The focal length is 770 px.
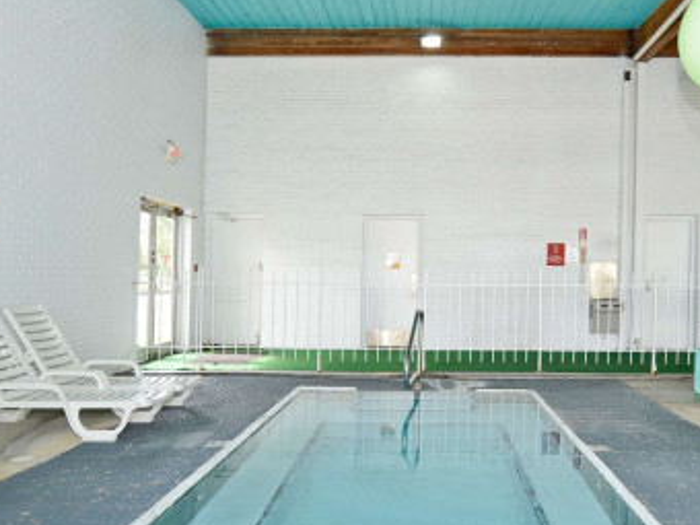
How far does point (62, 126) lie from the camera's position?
7.89 meters

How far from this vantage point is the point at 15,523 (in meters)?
3.79

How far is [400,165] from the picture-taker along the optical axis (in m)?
11.8

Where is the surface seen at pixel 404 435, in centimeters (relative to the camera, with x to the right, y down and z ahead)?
(46, 139, 612)

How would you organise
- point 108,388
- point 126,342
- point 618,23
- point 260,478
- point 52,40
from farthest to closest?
point 618,23
point 126,342
point 52,40
point 108,388
point 260,478

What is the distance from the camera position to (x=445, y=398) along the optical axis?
298 inches

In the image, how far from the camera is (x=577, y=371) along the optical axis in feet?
30.3

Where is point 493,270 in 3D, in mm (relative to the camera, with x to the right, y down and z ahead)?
(2226, 139, 11569)

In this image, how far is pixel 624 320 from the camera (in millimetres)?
11036

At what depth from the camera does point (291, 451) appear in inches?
223

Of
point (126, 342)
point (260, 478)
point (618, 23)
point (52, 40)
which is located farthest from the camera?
point (618, 23)

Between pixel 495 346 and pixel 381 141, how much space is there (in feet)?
11.7

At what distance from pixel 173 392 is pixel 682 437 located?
3.99m

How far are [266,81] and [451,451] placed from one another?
8.01 metres

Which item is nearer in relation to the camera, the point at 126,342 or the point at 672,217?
the point at 126,342

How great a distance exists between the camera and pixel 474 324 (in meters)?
11.6

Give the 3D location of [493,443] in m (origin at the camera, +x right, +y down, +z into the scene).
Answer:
(1.13, 1.41, 5.83)

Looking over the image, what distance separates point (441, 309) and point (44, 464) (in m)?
7.54

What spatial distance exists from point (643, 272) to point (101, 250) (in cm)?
746

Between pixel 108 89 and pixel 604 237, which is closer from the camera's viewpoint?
pixel 108 89

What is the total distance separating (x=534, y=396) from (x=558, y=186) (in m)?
4.93

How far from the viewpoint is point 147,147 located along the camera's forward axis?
10.0 meters
